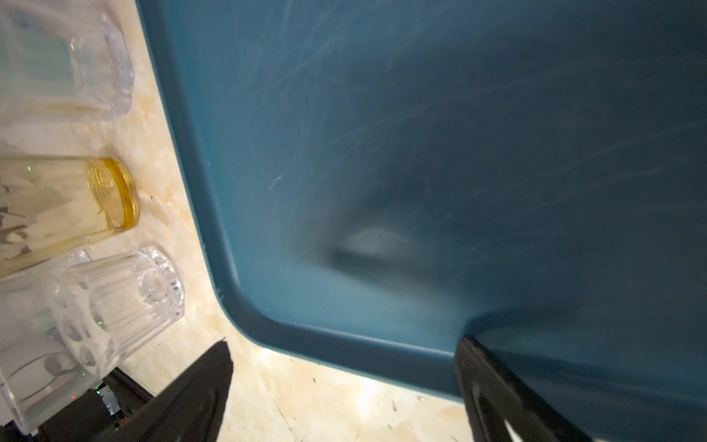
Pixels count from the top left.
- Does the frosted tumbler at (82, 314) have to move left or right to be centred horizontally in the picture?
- Right
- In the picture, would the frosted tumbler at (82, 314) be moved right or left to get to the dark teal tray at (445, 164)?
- Right
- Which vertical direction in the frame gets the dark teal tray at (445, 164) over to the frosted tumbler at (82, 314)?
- Down
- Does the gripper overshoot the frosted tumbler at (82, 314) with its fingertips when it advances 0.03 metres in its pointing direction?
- No
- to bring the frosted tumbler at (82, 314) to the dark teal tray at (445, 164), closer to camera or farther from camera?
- Closer
